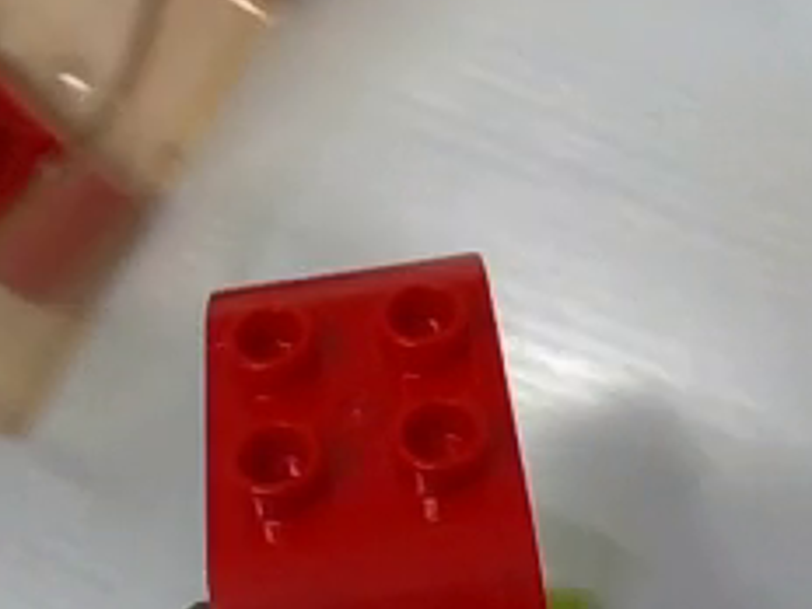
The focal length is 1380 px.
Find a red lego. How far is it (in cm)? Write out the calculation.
Location: (376, 579)
Edge pixels: (209, 550), (527, 500)
Apparent size = √((527 - 209)² + (550 - 500)²) = 322 px
Actual size ≈ 3.1 cm
Distance = focal length × actual size / apparent size = 1380 × 3.1 / 322 = 13.3 cm
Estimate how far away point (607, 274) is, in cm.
27.7
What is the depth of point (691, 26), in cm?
27.5
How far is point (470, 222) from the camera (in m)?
0.284
